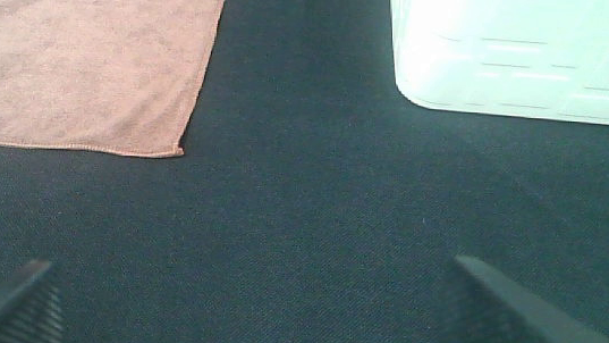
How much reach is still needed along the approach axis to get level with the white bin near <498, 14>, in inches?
11 inches.
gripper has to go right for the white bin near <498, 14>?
Yes.
